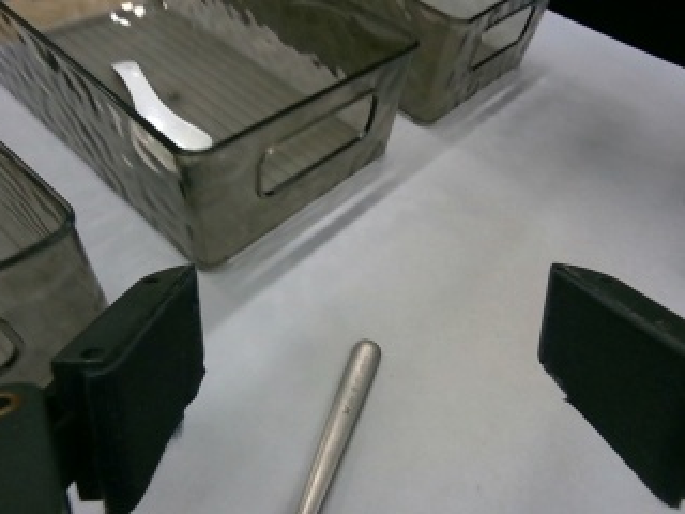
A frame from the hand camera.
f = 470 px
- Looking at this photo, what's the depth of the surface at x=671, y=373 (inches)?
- ~2.7 in
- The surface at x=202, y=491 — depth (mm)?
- ~171 mm
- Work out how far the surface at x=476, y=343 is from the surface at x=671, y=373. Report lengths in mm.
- ~162 mm
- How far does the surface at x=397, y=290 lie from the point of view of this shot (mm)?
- ~241 mm
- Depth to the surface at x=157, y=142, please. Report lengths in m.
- ~0.178 m
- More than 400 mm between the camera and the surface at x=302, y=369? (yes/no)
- no
